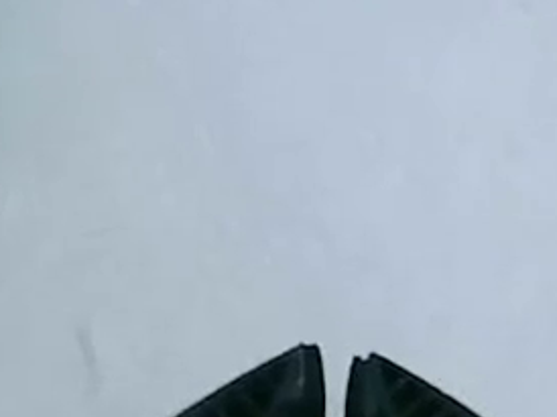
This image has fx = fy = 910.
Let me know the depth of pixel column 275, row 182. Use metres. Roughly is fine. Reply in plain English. Along the camera's viewing axis, pixel column 275, row 182 is 0.34 metres out.
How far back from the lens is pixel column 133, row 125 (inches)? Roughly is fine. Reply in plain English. Seen from the camera, pixel column 133, row 125 lies at a depth of 14 inches.
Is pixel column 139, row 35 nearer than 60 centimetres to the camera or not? yep
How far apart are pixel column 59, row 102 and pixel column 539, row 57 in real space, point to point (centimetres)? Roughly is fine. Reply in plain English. The segment joining pixel column 59, row 102 and pixel column 539, row 57 has a length of 19 centimetres.
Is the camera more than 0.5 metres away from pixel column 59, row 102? nope
